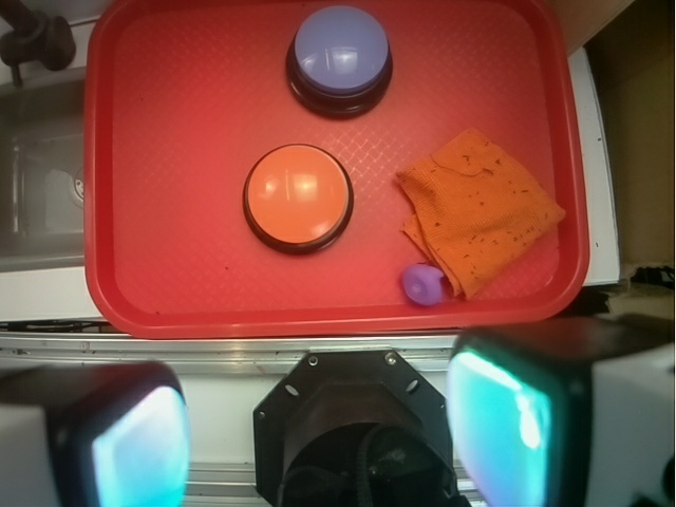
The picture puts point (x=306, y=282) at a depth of 285 millimeters.
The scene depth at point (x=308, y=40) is 258 millimeters.
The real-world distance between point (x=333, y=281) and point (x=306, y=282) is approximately 22 millimeters.
